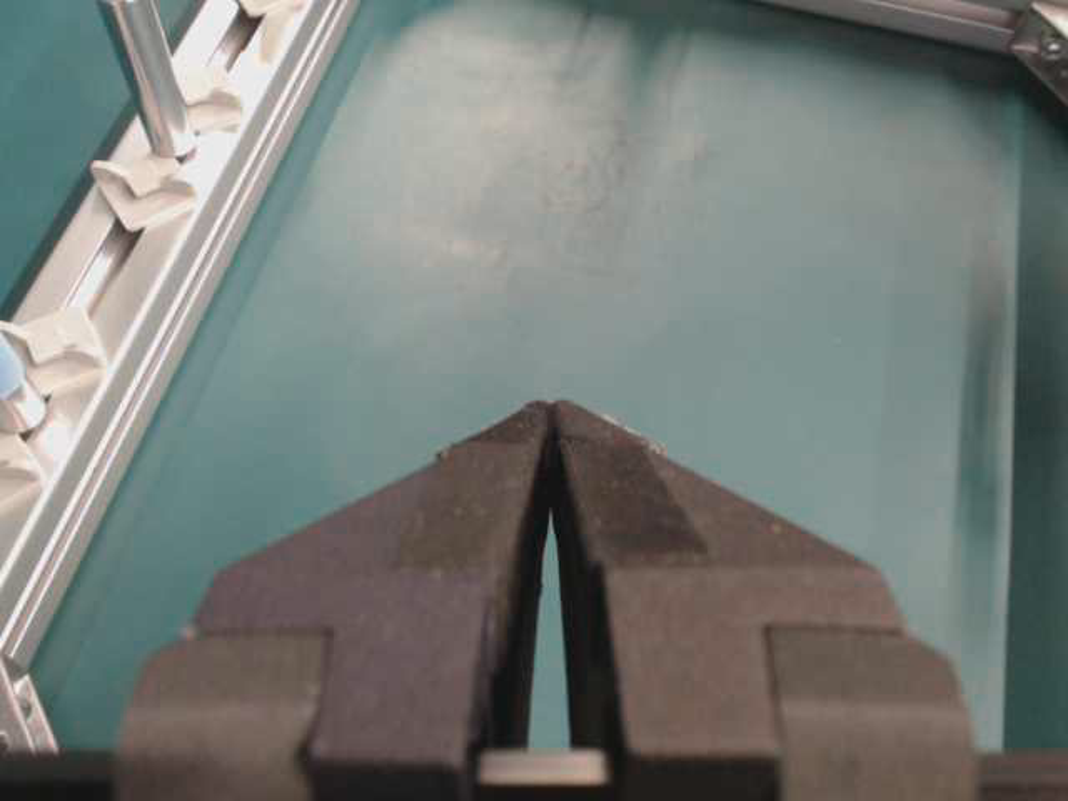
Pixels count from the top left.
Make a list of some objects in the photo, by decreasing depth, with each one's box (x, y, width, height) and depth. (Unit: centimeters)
white plastic holder: [179, 65, 65, 70]; 27.5 cm
white plastic holder: [90, 155, 107, 77]; 26.0 cm
aluminum rail: [0, 0, 360, 751]; 25.2 cm
white plastic holder: [0, 307, 107, 90]; 23.8 cm
metal rod: [98, 0, 97, 159]; 23.4 cm

